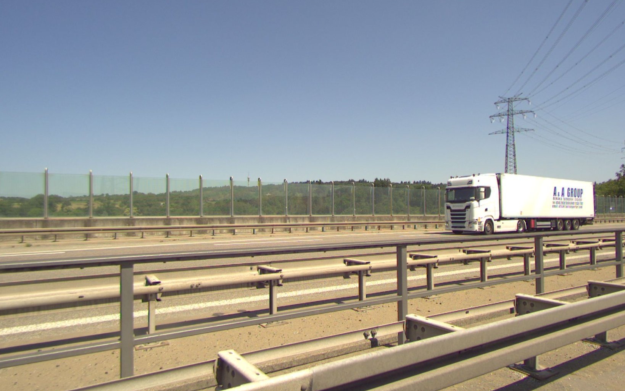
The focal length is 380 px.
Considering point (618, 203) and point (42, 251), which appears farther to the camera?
point (618, 203)

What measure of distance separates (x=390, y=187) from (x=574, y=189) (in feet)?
48.9

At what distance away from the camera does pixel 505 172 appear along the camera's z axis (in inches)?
1037

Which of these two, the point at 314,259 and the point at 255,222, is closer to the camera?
the point at 314,259

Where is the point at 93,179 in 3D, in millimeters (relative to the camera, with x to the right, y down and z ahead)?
(-11867, -816, 19983)

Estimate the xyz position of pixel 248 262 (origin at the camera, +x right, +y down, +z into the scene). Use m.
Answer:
(-1.72, 1.72, 9.93)

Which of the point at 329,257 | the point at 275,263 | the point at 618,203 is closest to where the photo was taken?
the point at 275,263

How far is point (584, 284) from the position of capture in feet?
20.9

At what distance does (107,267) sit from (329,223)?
18580 mm

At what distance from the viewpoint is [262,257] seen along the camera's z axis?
11.5 m

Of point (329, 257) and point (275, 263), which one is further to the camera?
point (329, 257)

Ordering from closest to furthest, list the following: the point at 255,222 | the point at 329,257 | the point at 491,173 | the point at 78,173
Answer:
1. the point at 329,257
2. the point at 78,173
3. the point at 255,222
4. the point at 491,173

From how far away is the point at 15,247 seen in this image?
15.3m

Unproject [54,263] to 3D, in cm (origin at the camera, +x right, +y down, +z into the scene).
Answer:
(-733, 185, 1044)

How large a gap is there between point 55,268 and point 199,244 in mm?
6566

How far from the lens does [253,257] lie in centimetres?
1148

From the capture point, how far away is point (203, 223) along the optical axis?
71.9ft

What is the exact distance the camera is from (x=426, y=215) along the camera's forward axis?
34.0 m

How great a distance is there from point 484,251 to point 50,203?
20.6 m

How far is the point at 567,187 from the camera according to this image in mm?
30906

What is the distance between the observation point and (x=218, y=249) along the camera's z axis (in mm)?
13608

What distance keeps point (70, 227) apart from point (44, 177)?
302 centimetres

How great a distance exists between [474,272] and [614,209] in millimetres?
62983
